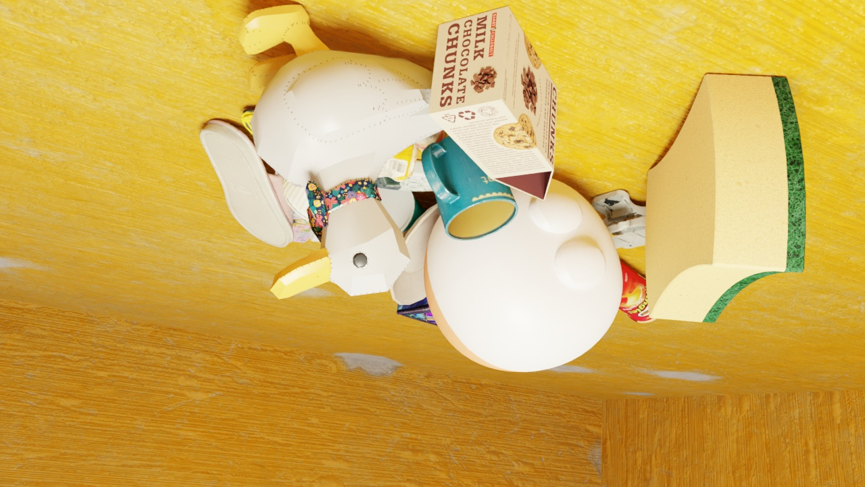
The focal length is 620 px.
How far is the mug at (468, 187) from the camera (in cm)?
69.4
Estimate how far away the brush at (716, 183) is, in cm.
66.6
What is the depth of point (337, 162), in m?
0.507
